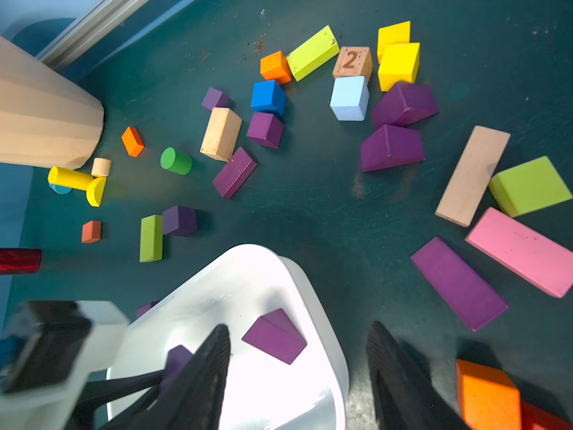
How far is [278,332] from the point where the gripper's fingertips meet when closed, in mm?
144

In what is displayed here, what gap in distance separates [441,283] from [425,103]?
146mm

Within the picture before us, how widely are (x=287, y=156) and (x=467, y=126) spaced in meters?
0.178

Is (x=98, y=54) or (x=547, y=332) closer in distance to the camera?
(x=547, y=332)

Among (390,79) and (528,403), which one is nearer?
(528,403)

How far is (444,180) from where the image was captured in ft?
0.686

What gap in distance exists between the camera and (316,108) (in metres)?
0.279

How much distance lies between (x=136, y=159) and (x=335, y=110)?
1.185 feet

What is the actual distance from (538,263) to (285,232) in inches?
8.08

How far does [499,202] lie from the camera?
18.4cm

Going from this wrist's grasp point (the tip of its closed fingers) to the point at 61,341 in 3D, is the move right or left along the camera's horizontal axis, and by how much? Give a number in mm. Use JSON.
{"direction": "left", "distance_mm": 115}

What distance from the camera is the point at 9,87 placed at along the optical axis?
362 mm

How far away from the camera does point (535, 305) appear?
172 millimetres

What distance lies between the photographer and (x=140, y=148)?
420 millimetres

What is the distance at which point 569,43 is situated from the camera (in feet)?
0.595

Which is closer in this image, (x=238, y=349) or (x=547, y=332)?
(x=547, y=332)

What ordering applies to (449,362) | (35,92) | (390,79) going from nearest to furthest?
(449,362)
(390,79)
(35,92)

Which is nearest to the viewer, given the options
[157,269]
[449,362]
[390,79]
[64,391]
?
[64,391]

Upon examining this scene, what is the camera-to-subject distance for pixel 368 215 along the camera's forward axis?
23.4 cm

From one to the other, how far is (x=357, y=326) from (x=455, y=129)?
189mm

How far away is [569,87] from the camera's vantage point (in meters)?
0.178

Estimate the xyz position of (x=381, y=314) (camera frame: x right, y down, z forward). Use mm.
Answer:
(85, 82, 216)

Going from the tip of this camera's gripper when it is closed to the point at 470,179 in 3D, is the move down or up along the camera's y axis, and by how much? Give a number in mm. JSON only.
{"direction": "up", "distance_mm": 73}

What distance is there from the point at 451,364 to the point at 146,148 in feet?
1.592

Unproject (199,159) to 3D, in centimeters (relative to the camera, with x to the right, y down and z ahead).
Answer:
(-12.7, -7.6, 35.4)

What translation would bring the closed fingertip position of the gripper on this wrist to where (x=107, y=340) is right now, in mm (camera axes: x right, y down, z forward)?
(-106, 20, 48)

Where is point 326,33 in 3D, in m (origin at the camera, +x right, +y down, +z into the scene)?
(0.047, -0.194, 0.268)
